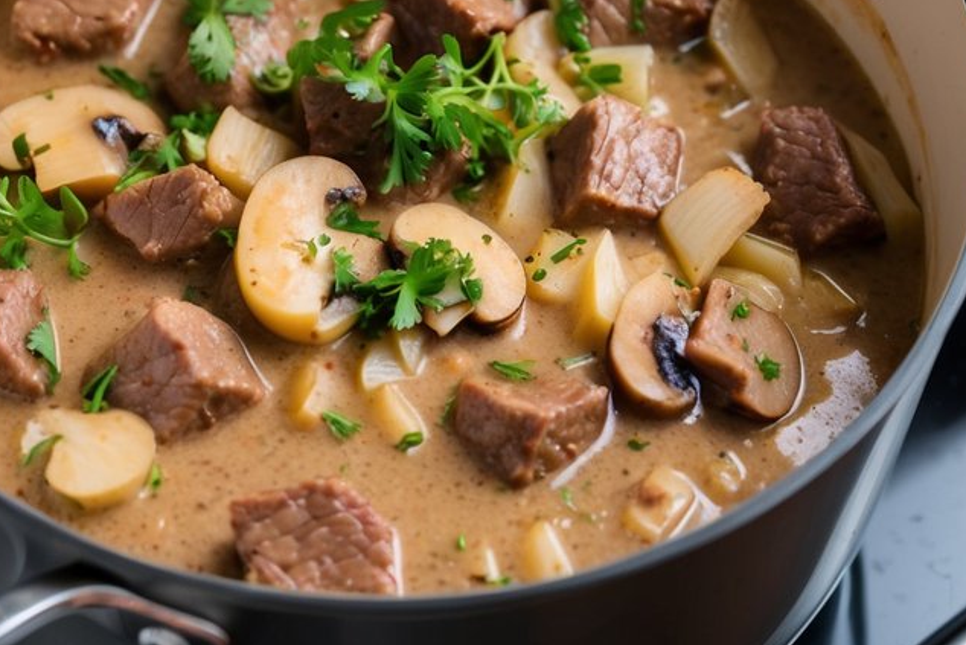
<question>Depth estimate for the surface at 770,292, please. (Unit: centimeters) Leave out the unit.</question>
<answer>72.7</answer>
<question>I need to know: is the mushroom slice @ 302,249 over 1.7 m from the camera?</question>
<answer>No</answer>
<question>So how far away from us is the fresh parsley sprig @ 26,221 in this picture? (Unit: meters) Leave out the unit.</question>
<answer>0.736</answer>
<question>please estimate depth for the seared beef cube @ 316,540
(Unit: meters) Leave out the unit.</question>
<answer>0.655</answer>
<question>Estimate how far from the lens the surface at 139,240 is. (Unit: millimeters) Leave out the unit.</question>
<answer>733</answer>
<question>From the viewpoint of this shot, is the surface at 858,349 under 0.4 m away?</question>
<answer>No</answer>
